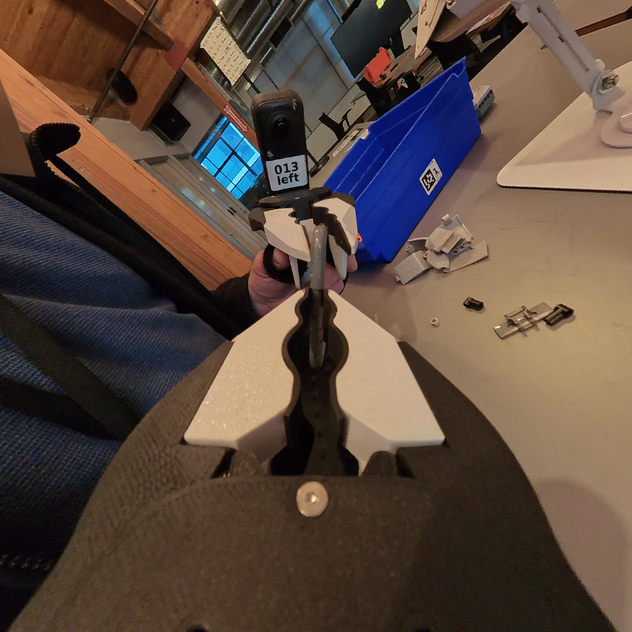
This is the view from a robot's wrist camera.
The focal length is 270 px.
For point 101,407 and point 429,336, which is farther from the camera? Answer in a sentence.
I'd go with point 429,336.
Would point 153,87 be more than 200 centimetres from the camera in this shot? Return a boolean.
true
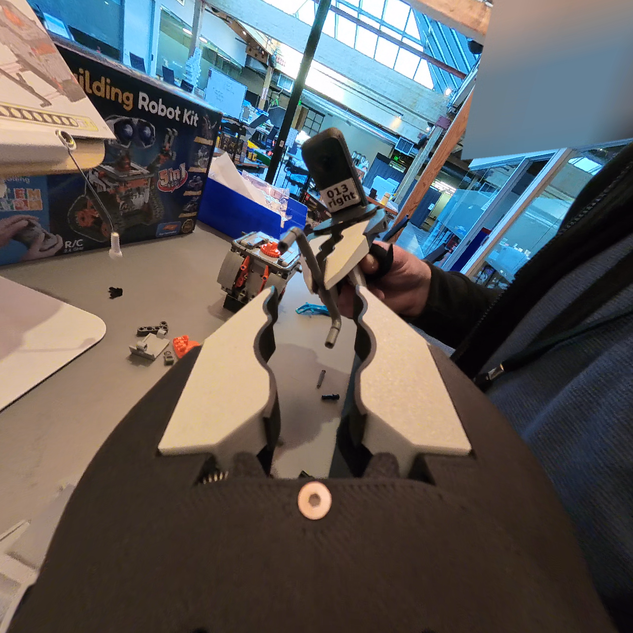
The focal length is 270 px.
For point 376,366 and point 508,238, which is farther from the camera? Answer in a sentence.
I'd go with point 508,238.
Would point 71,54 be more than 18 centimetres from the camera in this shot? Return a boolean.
true
